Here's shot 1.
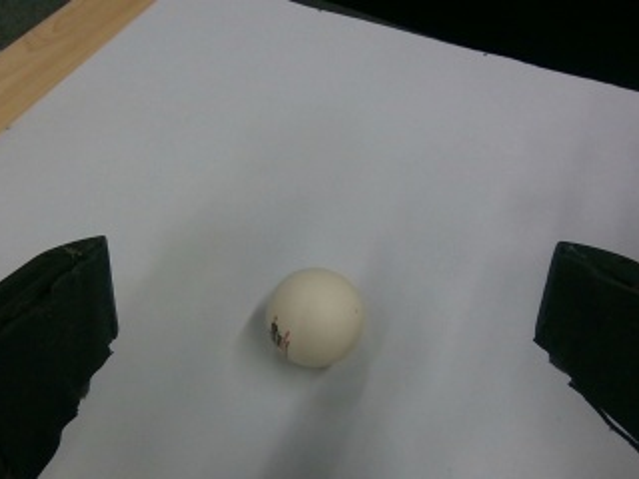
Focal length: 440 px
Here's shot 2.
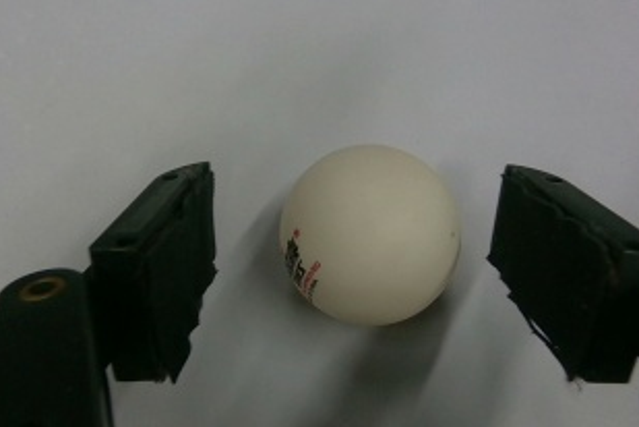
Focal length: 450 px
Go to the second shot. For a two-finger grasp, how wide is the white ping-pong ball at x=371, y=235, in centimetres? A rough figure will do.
The breadth of the white ping-pong ball at x=371, y=235 is about 4cm.

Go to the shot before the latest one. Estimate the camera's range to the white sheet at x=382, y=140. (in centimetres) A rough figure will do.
The z-distance from the camera to the white sheet at x=382, y=140 is 26cm.

